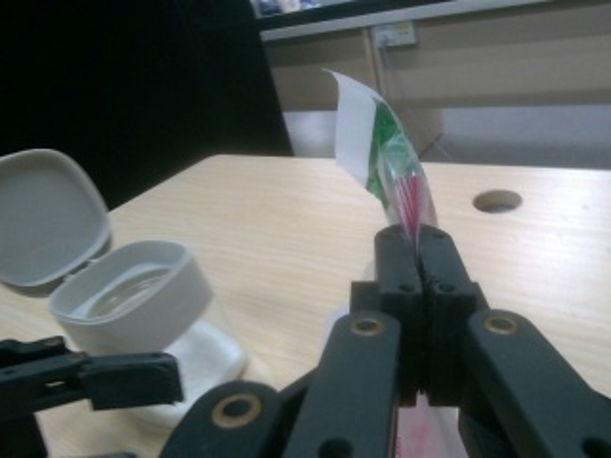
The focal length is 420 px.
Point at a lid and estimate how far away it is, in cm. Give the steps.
Pixel: (37, 218)
Edge pixels: (38, 149), (38, 289)
Size in the image = 289 - 149 = 140 px
Physical size ≈ 8.5 cm
Depth = focal length * physical size / size in the image = 420 * 8.5 / 140 = 25.5 cm
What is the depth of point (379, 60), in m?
1.72
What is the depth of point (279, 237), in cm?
45.9
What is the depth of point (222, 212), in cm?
54.2
